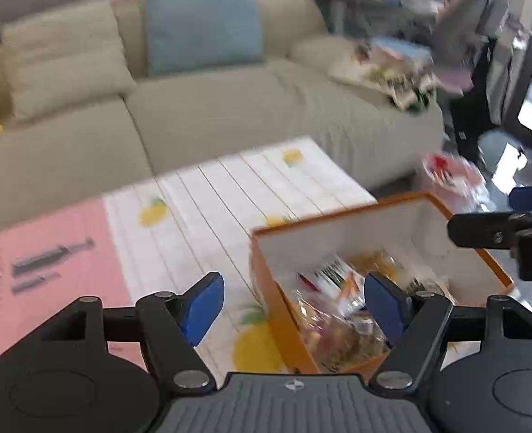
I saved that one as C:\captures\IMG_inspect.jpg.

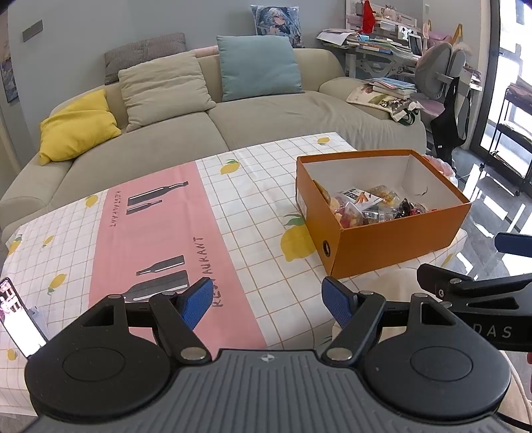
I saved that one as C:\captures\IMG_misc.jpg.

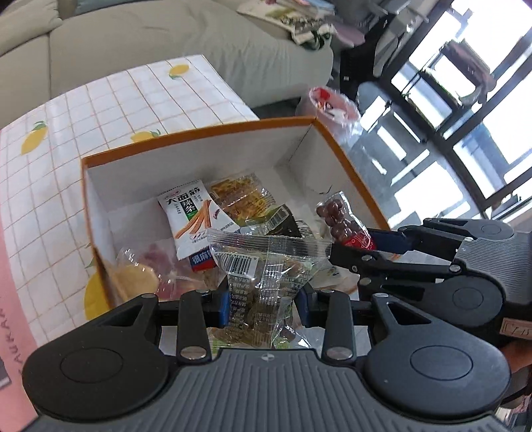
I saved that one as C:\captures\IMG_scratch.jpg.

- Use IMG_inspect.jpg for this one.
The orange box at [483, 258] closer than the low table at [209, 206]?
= yes
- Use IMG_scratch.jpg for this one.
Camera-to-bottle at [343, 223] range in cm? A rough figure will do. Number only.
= 19
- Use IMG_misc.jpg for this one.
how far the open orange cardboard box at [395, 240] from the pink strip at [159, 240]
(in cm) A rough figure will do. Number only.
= 44
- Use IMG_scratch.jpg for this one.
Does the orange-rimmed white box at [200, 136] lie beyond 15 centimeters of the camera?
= yes
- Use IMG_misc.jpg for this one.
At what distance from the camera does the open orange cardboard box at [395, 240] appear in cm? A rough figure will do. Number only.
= 35
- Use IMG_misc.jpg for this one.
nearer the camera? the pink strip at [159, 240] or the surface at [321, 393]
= surface at [321, 393]
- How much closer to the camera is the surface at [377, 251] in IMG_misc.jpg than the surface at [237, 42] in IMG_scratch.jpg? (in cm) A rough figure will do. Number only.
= 23
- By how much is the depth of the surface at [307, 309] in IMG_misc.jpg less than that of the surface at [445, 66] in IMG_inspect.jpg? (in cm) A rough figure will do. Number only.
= 83
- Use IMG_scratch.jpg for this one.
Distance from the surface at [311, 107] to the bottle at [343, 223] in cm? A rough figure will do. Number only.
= 78
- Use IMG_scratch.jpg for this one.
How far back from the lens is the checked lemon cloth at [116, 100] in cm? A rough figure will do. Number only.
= 36
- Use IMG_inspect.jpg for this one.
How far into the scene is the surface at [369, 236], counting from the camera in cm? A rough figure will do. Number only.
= 53
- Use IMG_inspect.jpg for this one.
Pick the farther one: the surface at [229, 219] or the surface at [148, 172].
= surface at [148, 172]
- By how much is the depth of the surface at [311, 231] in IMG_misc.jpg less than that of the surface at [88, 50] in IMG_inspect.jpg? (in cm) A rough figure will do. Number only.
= 48
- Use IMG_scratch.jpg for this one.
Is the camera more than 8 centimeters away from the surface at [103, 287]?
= yes
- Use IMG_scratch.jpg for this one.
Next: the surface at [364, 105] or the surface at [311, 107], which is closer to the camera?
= surface at [311, 107]
